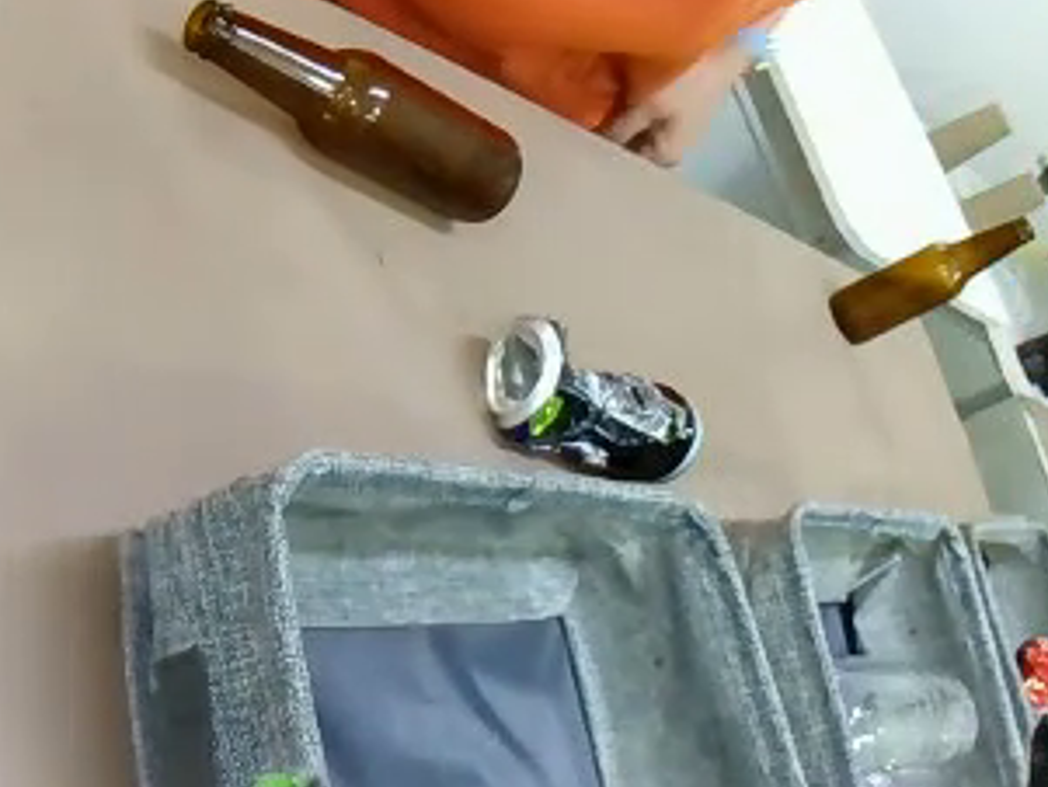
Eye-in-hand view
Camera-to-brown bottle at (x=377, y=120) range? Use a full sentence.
Looking through the camera, the brown bottle at (x=377, y=120) is about 0.579 m away.
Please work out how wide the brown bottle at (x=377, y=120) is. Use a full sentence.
To grasp the brown bottle at (x=377, y=120), the gripper must open about 0.051 m.
